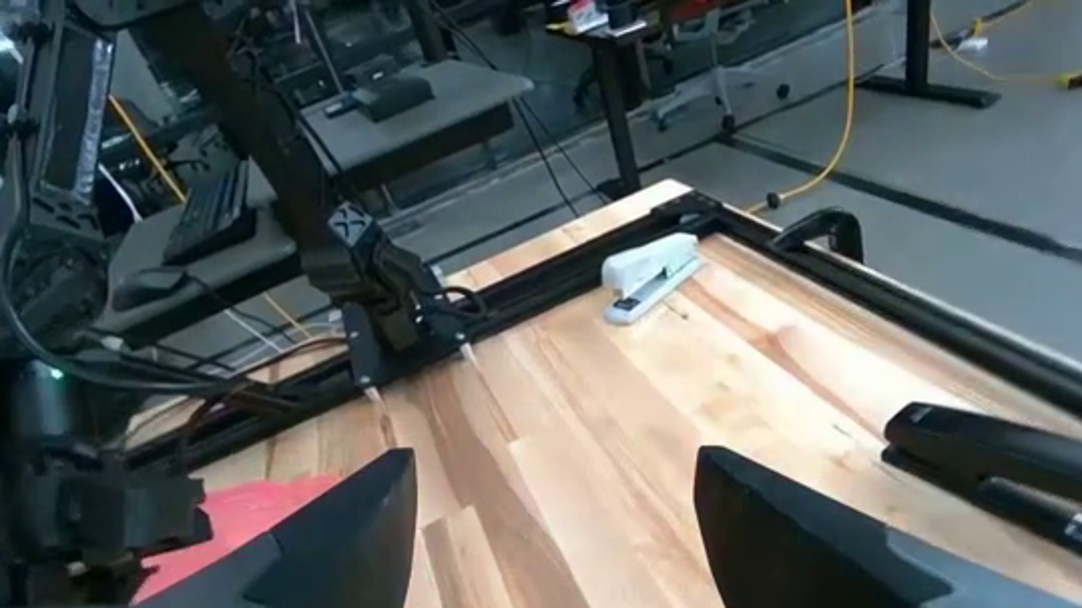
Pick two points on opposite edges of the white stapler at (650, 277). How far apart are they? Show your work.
True span ≈ 5.4 cm
Edge pixels: (640, 248), (658, 299)
Apparent span = √((658 − 640)² + (299 − 248)²) = 54 px
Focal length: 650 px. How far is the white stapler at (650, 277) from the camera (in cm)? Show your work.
Distance from the camera = focal length × true span ÷ apparent span = 650 × 5.4 ÷ 54 = 65.0 cm
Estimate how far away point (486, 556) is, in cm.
46.2
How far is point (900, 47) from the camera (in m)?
3.372
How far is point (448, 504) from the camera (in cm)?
51.7
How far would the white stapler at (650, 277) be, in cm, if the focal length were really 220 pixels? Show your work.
Distance from the camera = focal length × true span ÷ apparent span = 220 × 5.4 ÷ 54 = 22.0 cm
